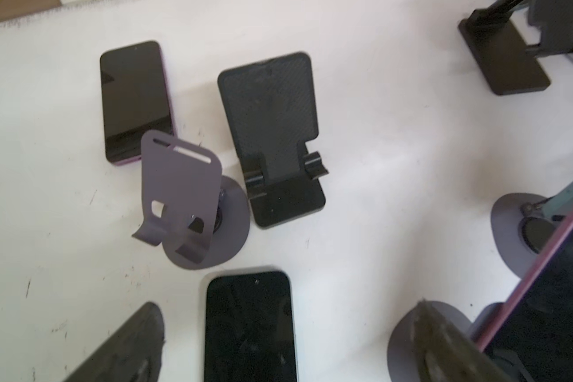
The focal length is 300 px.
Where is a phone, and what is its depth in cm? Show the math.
Location: (250, 351)
Edge pixels: (205, 343), (294, 343)
Apparent span = 294 − 205 = 89 px
True span ≈ 7.0 cm
Depth = focal length × true span ÷ apparent span = 300 × 7.0 ÷ 89 = 23.6 cm
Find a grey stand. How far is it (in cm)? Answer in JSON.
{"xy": [199, 226], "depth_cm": 22.7}
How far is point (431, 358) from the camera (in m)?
0.082
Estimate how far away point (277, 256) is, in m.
0.267
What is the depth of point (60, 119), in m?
0.328
